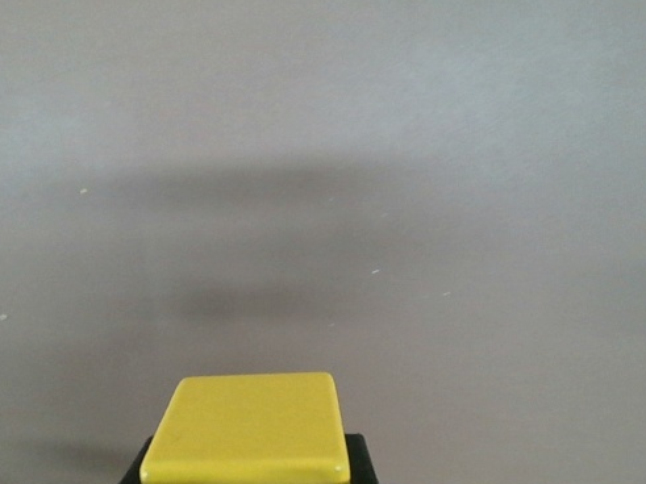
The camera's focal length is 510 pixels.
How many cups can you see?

None

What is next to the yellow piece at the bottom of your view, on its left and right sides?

Black parts are next to the yellow piece on both sides.

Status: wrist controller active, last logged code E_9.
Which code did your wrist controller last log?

E_9

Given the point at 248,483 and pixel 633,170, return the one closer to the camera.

point at 248,483

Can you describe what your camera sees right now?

I see a mostly bare, greyish surface with soft shadows and a few small pale specks. At the bottom edge there is a yellow, block-shaped piece with black parts beside it, which may be part of my gripper.

